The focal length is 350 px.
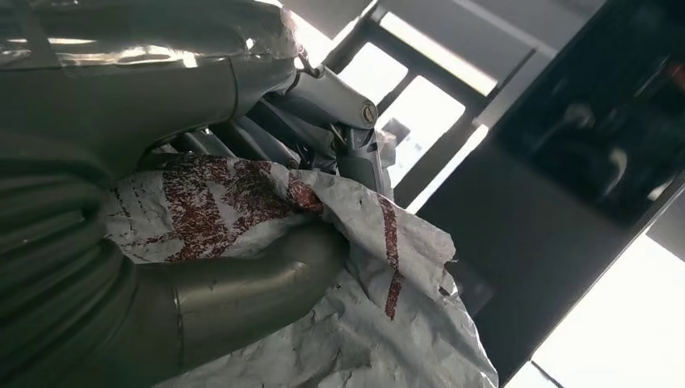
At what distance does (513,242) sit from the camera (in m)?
0.314
